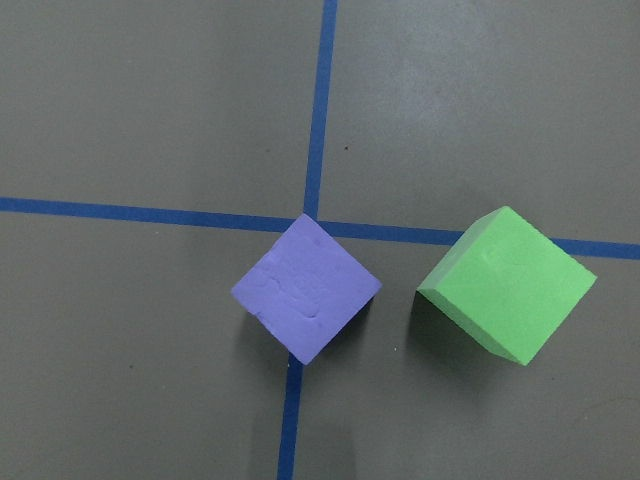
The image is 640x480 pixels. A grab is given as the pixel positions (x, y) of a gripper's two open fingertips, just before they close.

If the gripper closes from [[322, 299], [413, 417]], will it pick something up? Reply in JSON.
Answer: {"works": false, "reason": "finger_hits_object"}

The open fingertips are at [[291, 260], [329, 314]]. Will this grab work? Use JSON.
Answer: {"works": false, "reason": "too_narrow"}

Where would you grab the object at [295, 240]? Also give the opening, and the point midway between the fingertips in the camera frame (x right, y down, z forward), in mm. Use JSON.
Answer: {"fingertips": [[262, 242], [358, 335]], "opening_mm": 80, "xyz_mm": [-6, 30, 278]}

